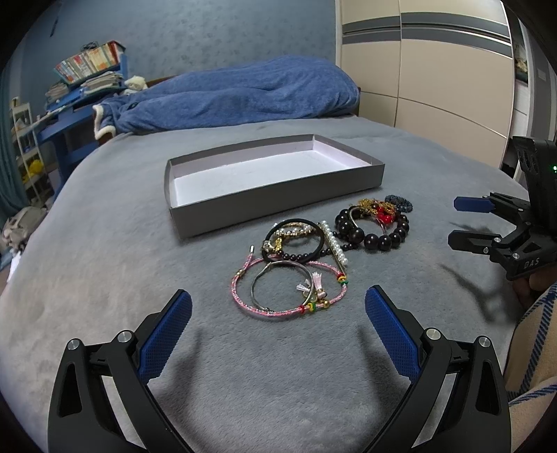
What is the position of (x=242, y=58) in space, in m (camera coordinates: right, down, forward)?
(-0.300, -1.426, 1.340)

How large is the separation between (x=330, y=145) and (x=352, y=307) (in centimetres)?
33.0

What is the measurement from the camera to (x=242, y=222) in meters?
0.223

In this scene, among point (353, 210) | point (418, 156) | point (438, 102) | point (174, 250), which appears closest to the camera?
point (174, 250)

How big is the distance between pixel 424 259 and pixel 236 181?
0.863 ft

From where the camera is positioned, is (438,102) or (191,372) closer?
(191,372)

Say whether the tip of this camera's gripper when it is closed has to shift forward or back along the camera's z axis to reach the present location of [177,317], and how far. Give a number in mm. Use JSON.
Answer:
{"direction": "back", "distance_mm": 43}

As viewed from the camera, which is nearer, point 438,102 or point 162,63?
point 438,102

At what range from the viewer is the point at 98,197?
0.948 feet

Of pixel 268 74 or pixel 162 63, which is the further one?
pixel 162 63

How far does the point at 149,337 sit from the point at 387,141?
724 mm

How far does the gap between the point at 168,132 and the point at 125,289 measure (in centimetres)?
85.0

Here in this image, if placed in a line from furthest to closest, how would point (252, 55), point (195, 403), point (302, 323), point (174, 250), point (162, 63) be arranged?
1. point (252, 55)
2. point (162, 63)
3. point (174, 250)
4. point (302, 323)
5. point (195, 403)

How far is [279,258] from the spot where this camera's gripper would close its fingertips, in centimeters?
4.9

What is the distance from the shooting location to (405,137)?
0.669m

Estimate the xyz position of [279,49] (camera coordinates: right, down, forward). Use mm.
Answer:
(3, -1575, 1370)

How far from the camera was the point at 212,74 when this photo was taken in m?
0.946

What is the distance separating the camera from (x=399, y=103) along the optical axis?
3.941 feet

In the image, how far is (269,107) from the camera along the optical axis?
3.018 feet

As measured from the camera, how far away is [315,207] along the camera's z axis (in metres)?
0.247

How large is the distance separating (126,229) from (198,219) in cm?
11.3

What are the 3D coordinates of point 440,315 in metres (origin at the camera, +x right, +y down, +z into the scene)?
(0.124, 0.065, 0.120)

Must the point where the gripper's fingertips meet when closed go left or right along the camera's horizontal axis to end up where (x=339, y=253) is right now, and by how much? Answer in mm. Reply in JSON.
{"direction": "right", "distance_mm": 51}

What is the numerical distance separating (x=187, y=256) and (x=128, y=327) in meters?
0.084

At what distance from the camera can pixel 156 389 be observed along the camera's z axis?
0.085 meters

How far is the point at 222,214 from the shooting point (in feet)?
0.666

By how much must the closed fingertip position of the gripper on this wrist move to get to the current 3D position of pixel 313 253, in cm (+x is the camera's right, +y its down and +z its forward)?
(3.0, -1.6, 4.6)
